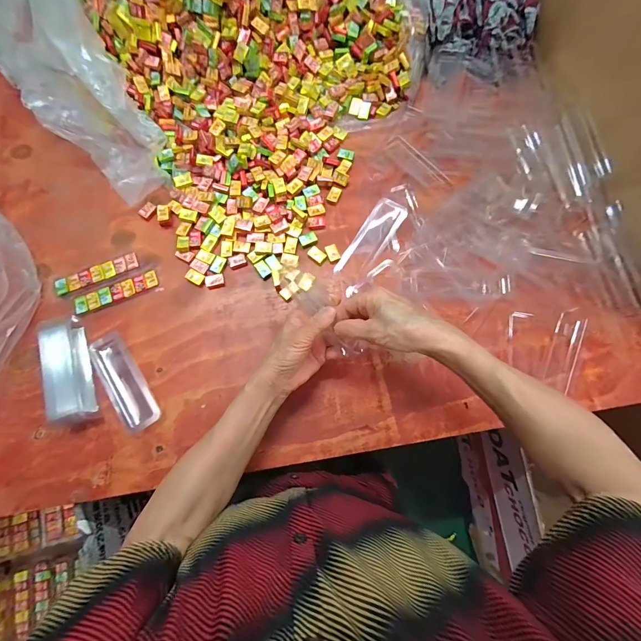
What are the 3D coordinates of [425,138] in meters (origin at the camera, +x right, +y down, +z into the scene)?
(0.165, -0.287, 0.510)

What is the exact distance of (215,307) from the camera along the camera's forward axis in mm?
456

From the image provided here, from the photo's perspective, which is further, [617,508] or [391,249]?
[391,249]

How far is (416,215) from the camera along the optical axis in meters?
0.473

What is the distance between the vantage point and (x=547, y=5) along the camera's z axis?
516 mm

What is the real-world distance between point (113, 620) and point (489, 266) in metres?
0.539

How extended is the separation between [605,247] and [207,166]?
59.9 centimetres

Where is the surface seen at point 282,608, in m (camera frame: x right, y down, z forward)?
(-0.028, 0.211, 0.232)

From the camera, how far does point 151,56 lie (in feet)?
1.742

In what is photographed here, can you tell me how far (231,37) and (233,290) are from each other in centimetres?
42.7

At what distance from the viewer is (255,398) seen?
0.349m

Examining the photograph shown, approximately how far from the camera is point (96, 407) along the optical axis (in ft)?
1.333

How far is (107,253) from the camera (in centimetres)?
48.2

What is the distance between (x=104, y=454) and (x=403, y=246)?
49.2cm

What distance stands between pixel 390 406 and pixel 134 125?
546 mm

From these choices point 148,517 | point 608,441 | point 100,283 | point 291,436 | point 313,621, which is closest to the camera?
point 313,621

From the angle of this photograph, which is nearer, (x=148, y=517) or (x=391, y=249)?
(x=148, y=517)

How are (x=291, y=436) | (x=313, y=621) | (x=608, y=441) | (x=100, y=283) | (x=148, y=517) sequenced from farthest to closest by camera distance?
(x=100, y=283), (x=291, y=436), (x=148, y=517), (x=608, y=441), (x=313, y=621)

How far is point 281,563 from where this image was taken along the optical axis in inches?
10.49

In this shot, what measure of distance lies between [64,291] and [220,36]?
483 mm

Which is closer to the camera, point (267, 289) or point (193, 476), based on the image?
point (193, 476)

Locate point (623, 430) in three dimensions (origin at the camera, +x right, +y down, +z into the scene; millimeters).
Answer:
(711, 259, 762)

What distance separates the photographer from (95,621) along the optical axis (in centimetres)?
21.7
